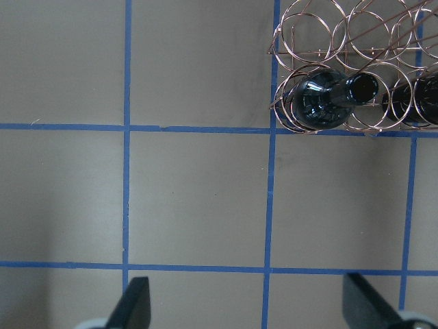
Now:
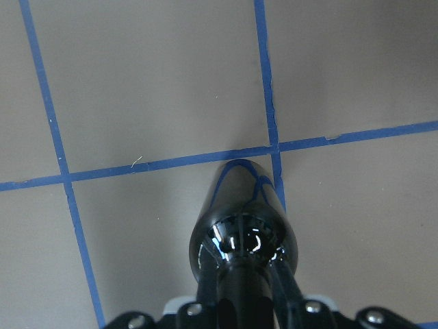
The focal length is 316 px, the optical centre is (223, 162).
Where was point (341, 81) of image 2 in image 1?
[172, 92]
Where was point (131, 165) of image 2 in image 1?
[30, 124]
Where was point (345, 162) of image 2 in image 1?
[170, 144]
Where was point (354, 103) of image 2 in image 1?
[178, 108]
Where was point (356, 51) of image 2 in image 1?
[182, 76]
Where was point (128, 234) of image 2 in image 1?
[20, 172]
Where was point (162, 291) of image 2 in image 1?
[36, 217]
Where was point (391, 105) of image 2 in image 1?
[201, 113]
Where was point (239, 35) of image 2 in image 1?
[114, 54]
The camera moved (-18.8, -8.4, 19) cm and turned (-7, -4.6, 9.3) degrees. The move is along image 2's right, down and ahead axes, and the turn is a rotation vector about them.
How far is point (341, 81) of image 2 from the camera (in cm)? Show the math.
Same point in image 1: (172, 92)
Lens distortion: small
Without the rotation = (172, 92) rotated by (7, 4.6, -9.3) degrees = (182, 59)
Disparity in x = 182 - 341 = -159 px
Pixels from centre = 182 - 223 = -41 px
Depth = (focal length * move right - pixels from centre * move ahead) / disparity = (316 * (-18.8) - (-41) * 19) / (-159) = (-5940.8 - (-779)) / (-159) = -5161.8 / (-159) = 32.5 cm
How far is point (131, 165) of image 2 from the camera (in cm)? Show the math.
Same point in image 1: (30, 124)
Lens distortion: small
Without the rotation = (30, 124) rotated by (7, 4.6, -9.3) degrees = (54, 116)
Disparity in x = 54 - 131 = -77 px
Pixels from centre = 54 - 223 = -169 px
Depth = (focal length * move right - pixels from centre * move ahead) / disparity = (316 * (-18.8) - (-169) * 19) / (-77) = (-5940.8 - (-3211)) / (-77) = -2729.8 / (-77) = 35.5 cm
